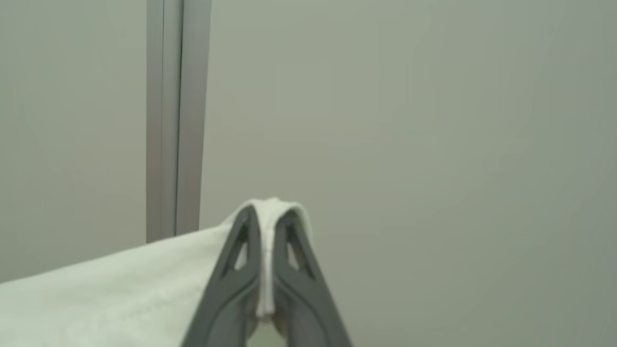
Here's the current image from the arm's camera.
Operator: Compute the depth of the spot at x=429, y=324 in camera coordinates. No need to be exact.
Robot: 20 inches
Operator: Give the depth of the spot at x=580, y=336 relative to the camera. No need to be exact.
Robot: 20 inches
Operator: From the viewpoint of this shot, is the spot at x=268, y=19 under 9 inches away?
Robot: no
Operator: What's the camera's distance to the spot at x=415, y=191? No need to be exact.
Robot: 19 inches
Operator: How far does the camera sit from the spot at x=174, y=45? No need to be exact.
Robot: 18 inches
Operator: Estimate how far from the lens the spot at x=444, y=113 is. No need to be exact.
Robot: 18 inches
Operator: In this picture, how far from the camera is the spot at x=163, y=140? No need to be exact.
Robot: 18 inches
